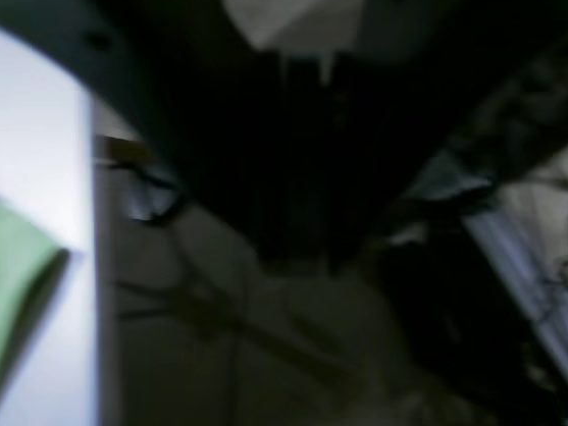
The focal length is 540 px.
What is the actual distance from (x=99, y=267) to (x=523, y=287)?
72.1 centimetres

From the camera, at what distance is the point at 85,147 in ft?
0.691

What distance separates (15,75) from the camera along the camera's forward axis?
287mm

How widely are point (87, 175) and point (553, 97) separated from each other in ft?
2.959

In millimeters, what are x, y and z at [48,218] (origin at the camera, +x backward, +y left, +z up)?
(-201, 86, -2)

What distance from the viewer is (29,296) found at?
182mm

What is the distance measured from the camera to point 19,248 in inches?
7.54

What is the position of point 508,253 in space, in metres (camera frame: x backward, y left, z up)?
(-0.803, -0.333, -0.060)

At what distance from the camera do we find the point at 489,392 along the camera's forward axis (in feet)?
2.425

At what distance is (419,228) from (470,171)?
0.128 m

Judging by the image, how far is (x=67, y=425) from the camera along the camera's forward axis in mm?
147

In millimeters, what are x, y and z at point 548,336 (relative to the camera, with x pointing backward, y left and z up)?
(-708, -343, -161)

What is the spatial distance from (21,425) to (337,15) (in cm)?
124.2

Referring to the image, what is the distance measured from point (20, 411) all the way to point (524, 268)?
74.8cm

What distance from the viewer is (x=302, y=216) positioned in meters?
0.095

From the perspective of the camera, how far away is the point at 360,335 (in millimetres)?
880

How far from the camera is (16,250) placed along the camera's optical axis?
0.192 meters
